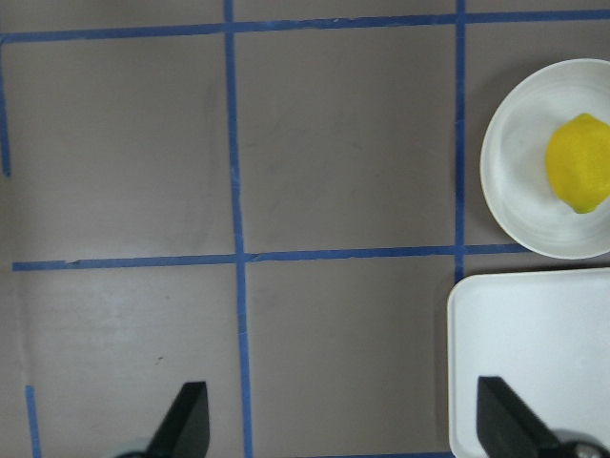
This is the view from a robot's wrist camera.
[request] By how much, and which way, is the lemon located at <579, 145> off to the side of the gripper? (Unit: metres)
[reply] My estimate is 0.240m to the right.
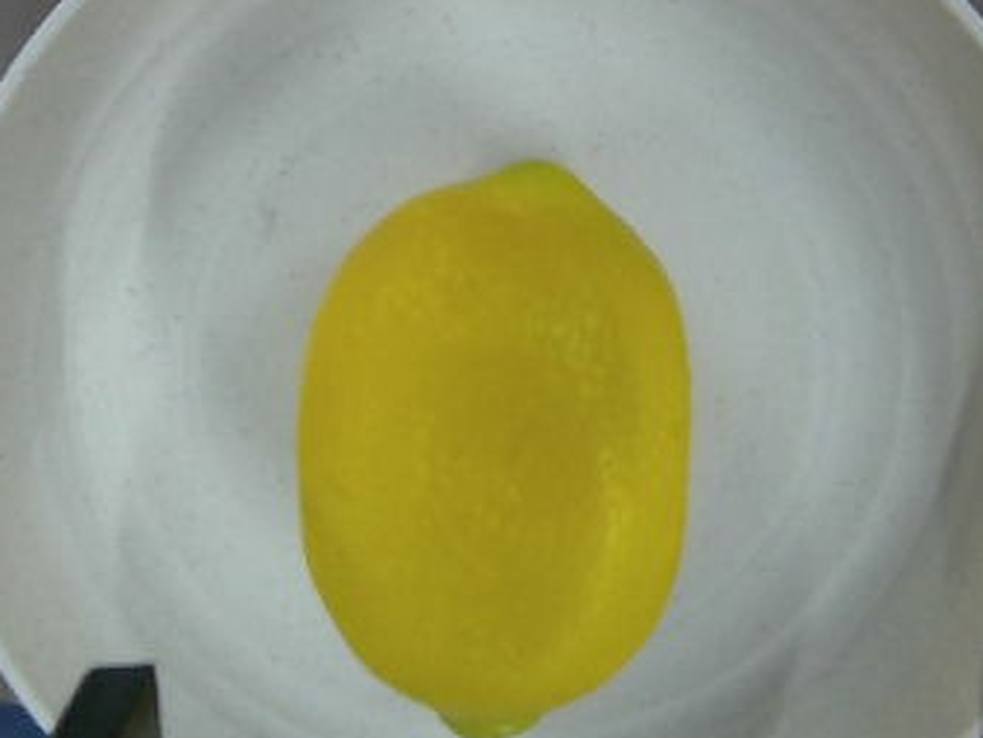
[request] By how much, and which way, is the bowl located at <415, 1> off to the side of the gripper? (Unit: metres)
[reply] My estimate is 0.021m to the left.
